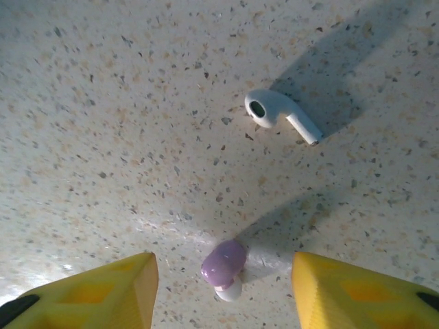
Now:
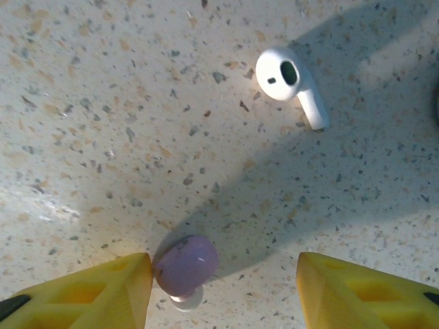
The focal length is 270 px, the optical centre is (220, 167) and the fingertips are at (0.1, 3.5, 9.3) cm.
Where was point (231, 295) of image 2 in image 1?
[272, 294]
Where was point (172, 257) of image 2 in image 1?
[212, 256]
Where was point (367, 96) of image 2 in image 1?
[362, 104]
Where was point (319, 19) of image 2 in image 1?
[294, 56]
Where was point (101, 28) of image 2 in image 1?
[152, 109]
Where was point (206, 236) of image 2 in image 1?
[241, 241]
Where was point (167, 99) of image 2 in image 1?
[195, 143]
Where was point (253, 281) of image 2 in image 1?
[290, 283]
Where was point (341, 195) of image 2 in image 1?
[361, 199]
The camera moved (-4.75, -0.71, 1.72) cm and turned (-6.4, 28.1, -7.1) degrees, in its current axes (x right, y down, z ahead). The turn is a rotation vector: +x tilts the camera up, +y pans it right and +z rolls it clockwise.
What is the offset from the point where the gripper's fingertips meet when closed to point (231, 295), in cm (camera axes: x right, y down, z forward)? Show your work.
Same point in image 1: (272, 294)
Lens distortion: small
Corrected for the turn = (272, 294) rotated by (6.4, -28.1, 7.1) degrees = (123, 260)
Shift in x = 123 - 231 = -108 px
Pixels from centre = 123 - 220 = -97 px
Depth = (focal length * move right - pixels from centre * move ahead) / shift = (270 * (-4.75) - (-97) * 1.72) / (-108) = (-1282.5 - (-166.84)) / (-108) = -1115.66 / (-108) = 10.3 cm
Right of the camera = (x - centre x) * depth / focal length = (231 - 220) * 10.3 / 270 = 0.4 cm
Down from the camera = (y - centre y) * depth / focal length = (295 - 167) * 10.3 / 270 = 4.9 cm
From the fingertips = (right, down, depth) - fingertips = (0.4, 4.9, 10.3) - (0.1, 3.5, 9.3) = (0.3, 1.4, 1.0) cm
Between the fingers? maybe
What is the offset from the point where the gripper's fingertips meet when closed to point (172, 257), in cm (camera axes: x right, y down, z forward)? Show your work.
Same point in image 1: (212, 256)
Lens distortion: small
Corrected for the turn = (212, 256) rotated by (6.4, -28.1, 7.1) degrees = (57, 224)
Shift in x = 57 - 172 = -115 px
Pixels from centre = 57 - 220 = -163 px
Depth = (focal length * move right - pixels from centre * move ahead) / shift = (270 * (-4.75) - (-163) * 1.72) / (-115) = (-1282.5 - (-280.36)) / (-115) = -1002.14 / (-115) = 8.7 cm
Right of the camera = (x - centre x) * depth / focal length = (172 - 220) * 8.7 / 270 = -1.5 cm
Down from the camera = (y - centre y) * depth / focal length = (257 - 167) * 8.7 / 270 = 2.9 cm
From the fingertips = (right, down, depth) - fingertips = (-1.5, 2.9, 8.7) - (0.1, 3.5, 9.3) = (-1.6, -0.6, -0.6) cm
Between the fingers? yes
